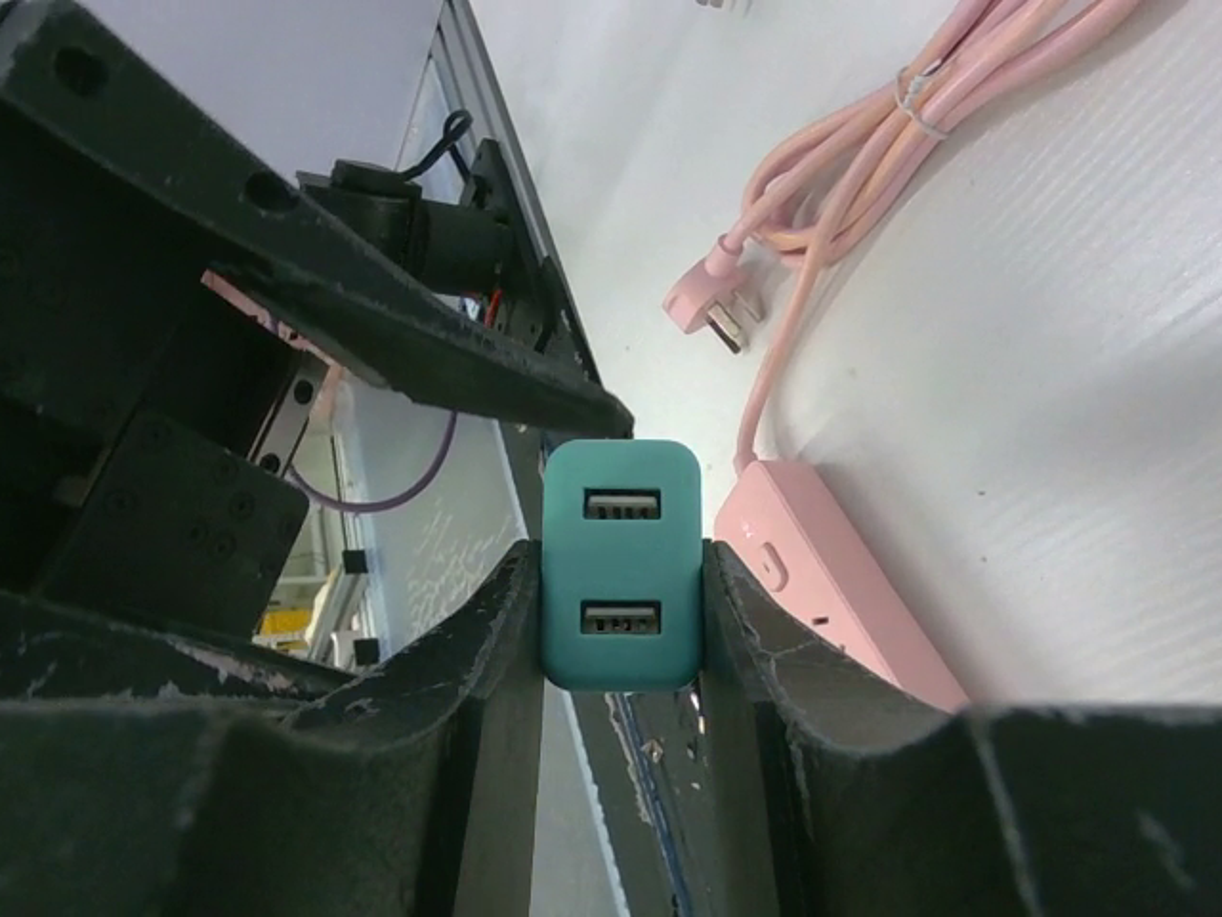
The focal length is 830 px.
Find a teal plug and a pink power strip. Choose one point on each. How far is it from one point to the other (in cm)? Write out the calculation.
Teal plug: at (621, 524), depth ≈ 12.9 cm
Pink power strip: at (785, 526), depth ≈ 29.5 cm
Difference in the image plane ≈ 5.8 cm
Depth difference = 29.5 - 12.9 = 16.6 cm
Total distance = √(difference in the image plane² + depth difference²) = √(5.8² + 16.6²) = 17.6 cm
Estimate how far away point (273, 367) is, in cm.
19.9
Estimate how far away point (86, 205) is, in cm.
14.6
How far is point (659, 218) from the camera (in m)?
0.424
